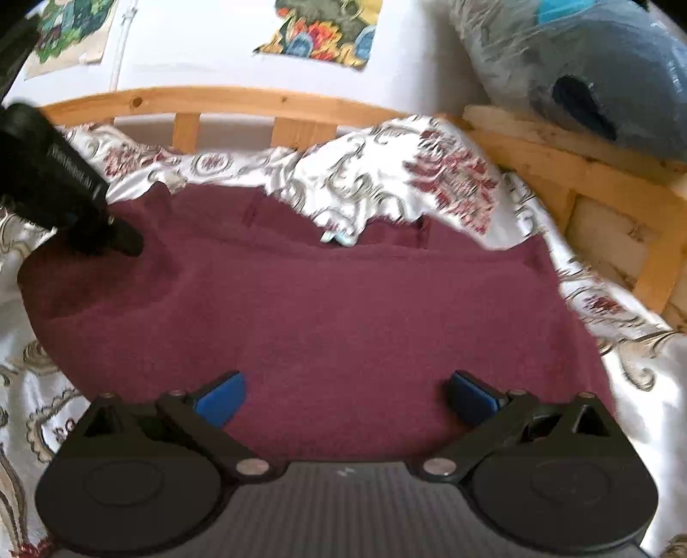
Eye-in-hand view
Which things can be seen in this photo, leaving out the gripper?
There is a piece of clothing or cloth, a patterned bedspread, a wooden frame, a filled plastic bag and some colourful pictures on the wall.
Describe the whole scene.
A maroon garment or cloth is spread out on a shiny white bedspread with a swirling, floral pattern, in front of a gripper with blue pads. Wooden rails run behind and to the right of the bedding, and a stuffed plastic bag rests at the upper right. Colourful pictures hang on the pale wall behind.
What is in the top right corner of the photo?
A stuffed, see-through plastic bag
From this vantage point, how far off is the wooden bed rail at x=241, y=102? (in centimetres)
roughly 46.7 cm
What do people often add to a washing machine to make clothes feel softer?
Fabric softener
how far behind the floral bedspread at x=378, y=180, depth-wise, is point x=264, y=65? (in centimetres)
roughly 11.2 cm
